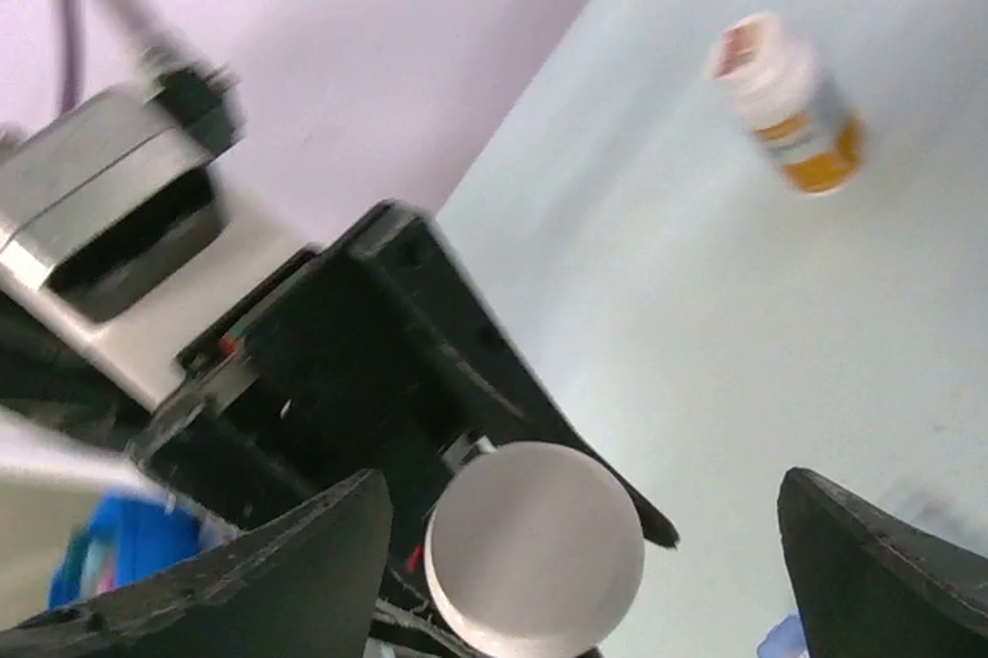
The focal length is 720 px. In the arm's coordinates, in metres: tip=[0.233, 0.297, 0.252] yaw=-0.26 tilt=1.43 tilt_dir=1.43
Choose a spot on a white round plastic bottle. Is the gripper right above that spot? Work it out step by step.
White round plastic bottle: pixel (769, 73)
Spot straight below the gripper: (595, 488)
Offset right in the picture ~ 0.014 m
Offset up in the picture ~ 0.248 m
Picture right, in the arm's axes = (cos(yaw), sin(yaw)) = (cos(-0.26), sin(-0.26)) = (0.966, -0.257)
Picture up, in the arm's axes = (-sin(yaw), cos(yaw)) = (0.257, 0.966)
Move = offset right * picture right + offset up * picture up = 0.014 * (0.966, -0.257) + 0.248 * (0.257, 0.966) = (0.077, 0.236) m
Goal = tip + move = (0.233, 0.297) + (0.077, 0.236) = (0.310, 0.533) m
Distance to move = sqrt(0.077**2 + 0.236**2) = 0.248 m
Lined up (within 0.02 m)? 0.248 >= 0.02, so no
